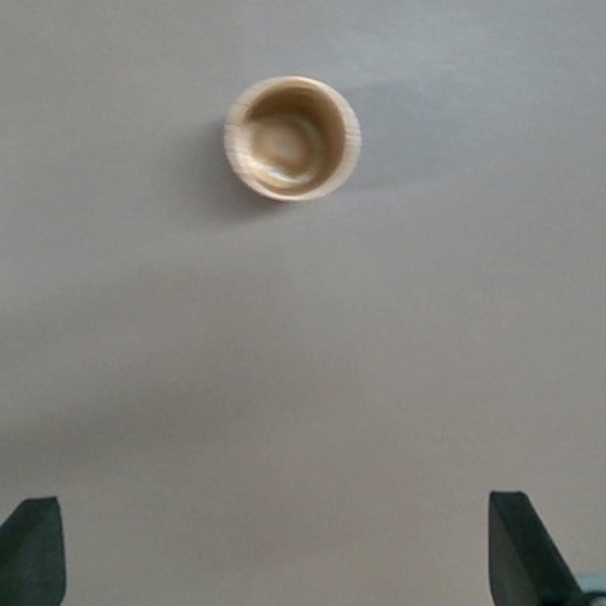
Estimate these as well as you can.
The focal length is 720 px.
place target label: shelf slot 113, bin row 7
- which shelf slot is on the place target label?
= slot 113
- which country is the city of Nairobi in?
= Nairobi is in Kenya.
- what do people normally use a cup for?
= It's normally used for holding drinks.
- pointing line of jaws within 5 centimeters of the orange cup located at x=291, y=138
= no
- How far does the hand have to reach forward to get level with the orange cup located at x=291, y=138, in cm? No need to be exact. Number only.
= 42
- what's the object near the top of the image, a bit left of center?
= a small round wooden cup
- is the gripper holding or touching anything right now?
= No, the gripper is open and not holding or touching anything.
